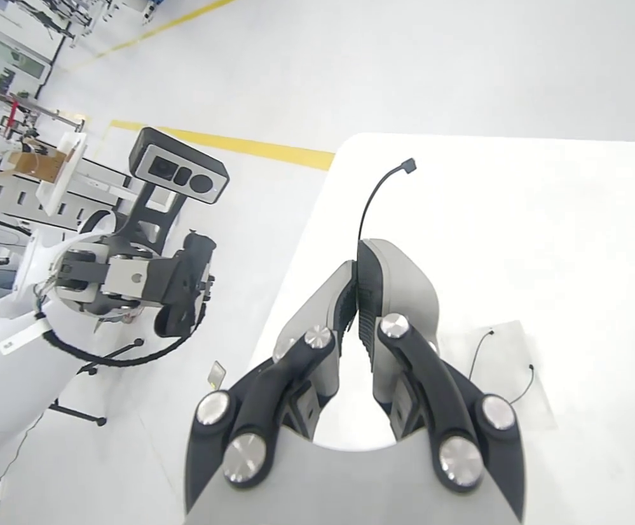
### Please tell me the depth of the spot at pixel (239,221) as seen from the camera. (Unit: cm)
Roughly 188.8 cm.

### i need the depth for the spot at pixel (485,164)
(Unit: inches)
13.3 in.

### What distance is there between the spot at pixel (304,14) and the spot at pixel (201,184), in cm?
Approximately 243.4 cm.

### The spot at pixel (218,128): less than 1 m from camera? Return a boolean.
false

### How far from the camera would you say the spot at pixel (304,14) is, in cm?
Approximately 200.7 cm.

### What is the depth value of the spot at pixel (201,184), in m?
0.257 m, roughly.

